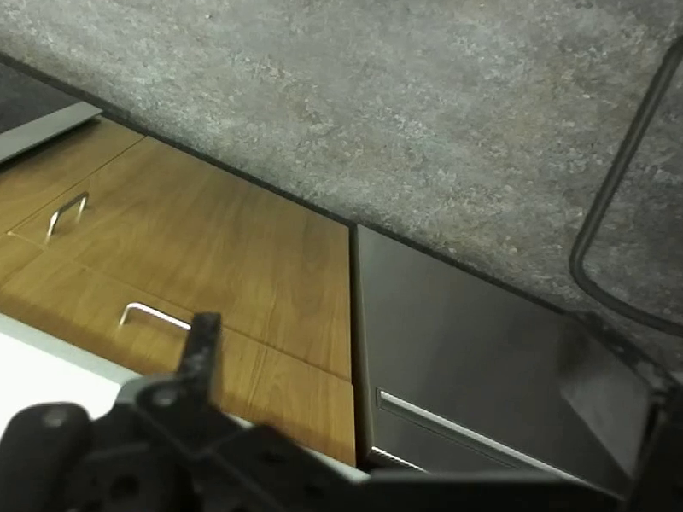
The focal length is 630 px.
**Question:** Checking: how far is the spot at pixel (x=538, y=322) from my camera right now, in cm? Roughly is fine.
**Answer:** 122 cm.

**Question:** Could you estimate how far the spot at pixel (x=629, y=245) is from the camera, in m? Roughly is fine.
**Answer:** 1.43 m.

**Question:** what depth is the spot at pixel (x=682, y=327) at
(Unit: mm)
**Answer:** 1498 mm.

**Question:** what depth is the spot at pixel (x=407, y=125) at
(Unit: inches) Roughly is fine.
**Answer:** 52 in.

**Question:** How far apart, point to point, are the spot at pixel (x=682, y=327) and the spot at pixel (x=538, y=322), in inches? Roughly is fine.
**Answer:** 19 in.

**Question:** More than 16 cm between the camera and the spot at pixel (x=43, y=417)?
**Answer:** No.

